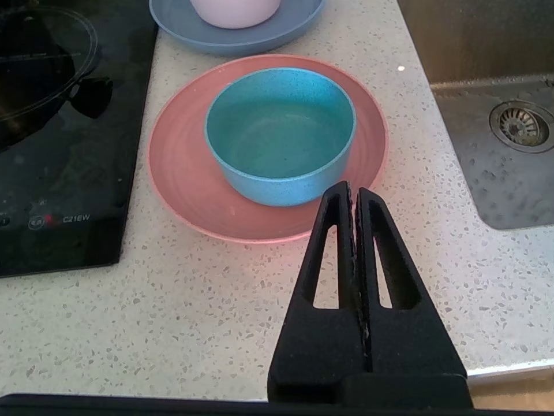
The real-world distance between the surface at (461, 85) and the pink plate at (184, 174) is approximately 0.54 meters.
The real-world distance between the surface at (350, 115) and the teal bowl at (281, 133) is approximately 0.07 meters.
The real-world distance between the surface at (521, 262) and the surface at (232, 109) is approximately 0.25 meters.
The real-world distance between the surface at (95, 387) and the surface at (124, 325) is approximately 0.04 meters.
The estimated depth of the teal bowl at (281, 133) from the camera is 0.31 meters.
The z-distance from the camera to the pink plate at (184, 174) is 0.30 meters.
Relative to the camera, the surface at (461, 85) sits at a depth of 0.62 meters.
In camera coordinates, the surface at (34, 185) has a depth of 0.34 meters.
